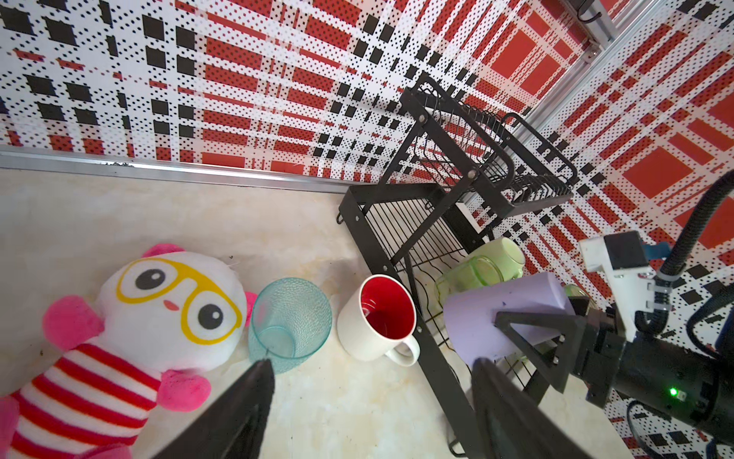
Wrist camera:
[request] What is the current distance between the fingertips and the black dish rack at (414, 235), in mm? No need to be exact. Leave out the unit.
[reply] 267
